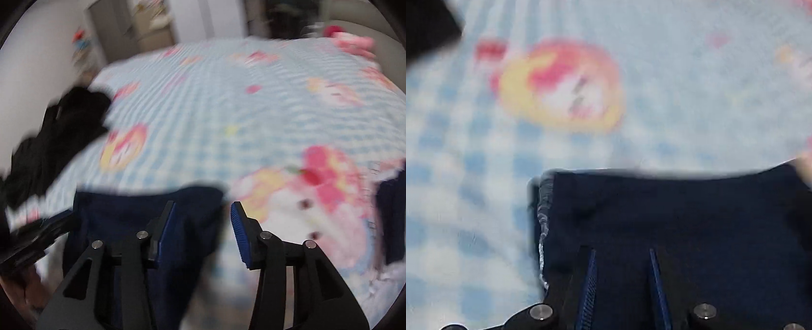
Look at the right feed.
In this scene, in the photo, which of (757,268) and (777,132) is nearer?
(757,268)

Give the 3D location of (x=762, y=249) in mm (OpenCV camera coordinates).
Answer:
(95, 51, 161)

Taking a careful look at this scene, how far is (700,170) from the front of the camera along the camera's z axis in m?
0.194

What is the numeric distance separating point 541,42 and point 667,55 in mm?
135

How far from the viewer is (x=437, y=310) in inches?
3.72

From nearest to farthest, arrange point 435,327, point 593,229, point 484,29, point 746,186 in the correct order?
point 435,327, point 593,229, point 746,186, point 484,29

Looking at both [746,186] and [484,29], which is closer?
[746,186]

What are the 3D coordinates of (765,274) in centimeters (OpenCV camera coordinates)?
(9.2, 6.4, 15.0)

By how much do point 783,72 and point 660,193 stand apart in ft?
1.323

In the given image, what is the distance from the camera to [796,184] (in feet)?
0.671

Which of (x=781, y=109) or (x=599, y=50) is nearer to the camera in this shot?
(x=599, y=50)

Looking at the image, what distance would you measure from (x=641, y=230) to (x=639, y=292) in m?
0.034

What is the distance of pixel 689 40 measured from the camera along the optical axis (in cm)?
36.0

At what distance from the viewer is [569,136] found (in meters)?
0.178

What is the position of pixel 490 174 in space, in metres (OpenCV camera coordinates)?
(-0.061, 0.004, 0.144)

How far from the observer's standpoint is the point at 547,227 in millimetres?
130

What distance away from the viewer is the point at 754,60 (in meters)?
0.407

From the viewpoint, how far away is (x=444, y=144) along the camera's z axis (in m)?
0.148

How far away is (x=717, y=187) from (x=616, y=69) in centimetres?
13.6

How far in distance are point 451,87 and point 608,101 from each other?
0.378 ft

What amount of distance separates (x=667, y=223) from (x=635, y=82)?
13.7 cm

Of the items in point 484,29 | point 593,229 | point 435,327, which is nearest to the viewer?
point 435,327

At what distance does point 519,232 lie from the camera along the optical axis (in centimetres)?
12.9
